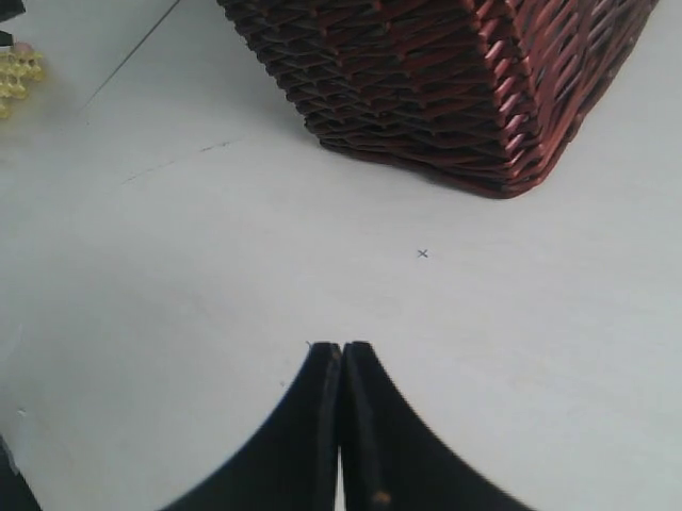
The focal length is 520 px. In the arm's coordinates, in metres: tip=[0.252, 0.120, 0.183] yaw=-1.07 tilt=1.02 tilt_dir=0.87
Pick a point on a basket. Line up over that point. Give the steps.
Basket: pixel (449, 76)
Spot straight below the gripper: (532, 488)
Gap right in the picture ≈ 0.012 m (measured parallel to the ground, though from here the point appears left of the landing spot)
Gap up in the picture ≈ 0.207 m
Picture right, in the arm's axes = (cos(yaw), sin(yaw)) = (cos(-1.07), sin(-1.07)) = (0.480, -0.877)
Picture up, in the arm's axes = (-sin(yaw), cos(yaw)) = (0.877, 0.480)
Move = gap right · picture right + gap up · picture up = 0.012 · (0.480, -0.877) + 0.207 · (0.877, 0.480) = (0.187, 0.089) m
New position = tip + move = (0.252, 0.120) + (0.187, 0.089) = (0.439, 0.209) m
Length of the move = √(0.187² + 0.089²) = 0.207 m
Lined up already (within 0.02 m)? 0.207 ≥ 0.02, so no
